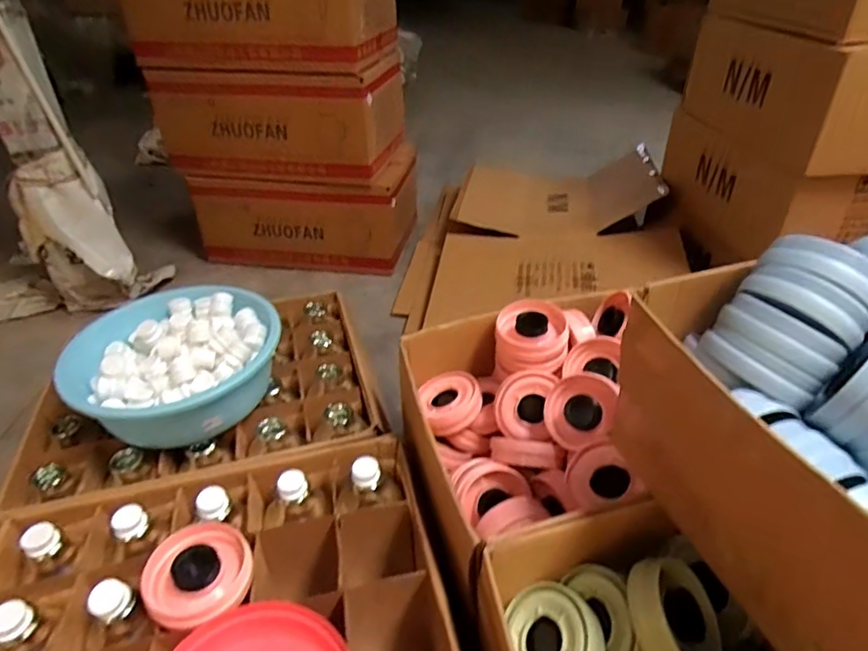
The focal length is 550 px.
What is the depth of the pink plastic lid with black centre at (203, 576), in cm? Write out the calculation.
Endpoints: (140, 576), (252, 576)
Actual size ≈ 14.8 cm
Size in pixels = 252 - 140 = 112 px
Distance = focal length · actual size / size in pixels = 550 · 14.8 / 112 = 72.7 cm
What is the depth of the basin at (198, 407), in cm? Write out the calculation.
Endpoints: (59, 396), (281, 323)
Actual size ≈ 43.5 cm
Size in pixels = √((281 - 59)² + (396 - 323)²) = 234 px
Distance = focal length · actual size / size in pixels = 550 · 43.5 / 234 = 102.2 cm
